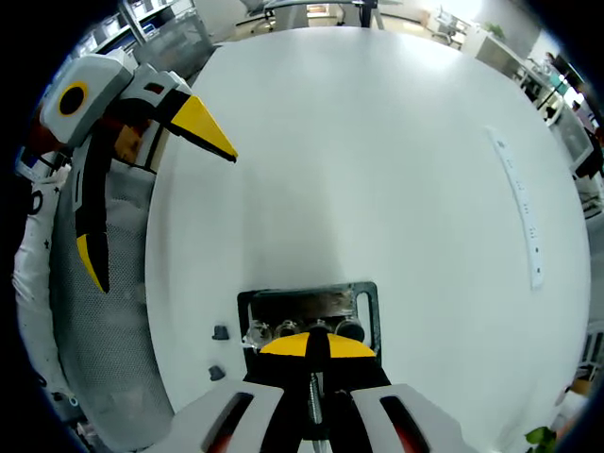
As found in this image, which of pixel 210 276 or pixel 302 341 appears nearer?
pixel 302 341

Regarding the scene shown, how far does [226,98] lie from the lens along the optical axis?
0.26m

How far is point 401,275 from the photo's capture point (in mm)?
187

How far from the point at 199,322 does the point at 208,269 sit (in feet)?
0.21

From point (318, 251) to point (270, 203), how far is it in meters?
0.07

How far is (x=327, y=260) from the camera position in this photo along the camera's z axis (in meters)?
0.20

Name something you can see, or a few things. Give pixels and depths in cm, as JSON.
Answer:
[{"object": "vials", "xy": [284, 330], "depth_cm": 13.7}]

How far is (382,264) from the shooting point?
191 mm

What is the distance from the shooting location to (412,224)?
0.645 ft

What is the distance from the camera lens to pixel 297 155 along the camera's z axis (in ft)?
0.73

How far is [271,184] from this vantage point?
0.22m

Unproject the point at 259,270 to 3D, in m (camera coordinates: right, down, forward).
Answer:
(-0.054, 0.030, 0.197)

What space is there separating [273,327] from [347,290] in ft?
0.21

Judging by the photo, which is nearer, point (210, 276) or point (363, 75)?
point (210, 276)

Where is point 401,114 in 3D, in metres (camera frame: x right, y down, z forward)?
(0.130, -0.183, 0.229)

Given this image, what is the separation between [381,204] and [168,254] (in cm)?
26.3

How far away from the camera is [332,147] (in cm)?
22.1
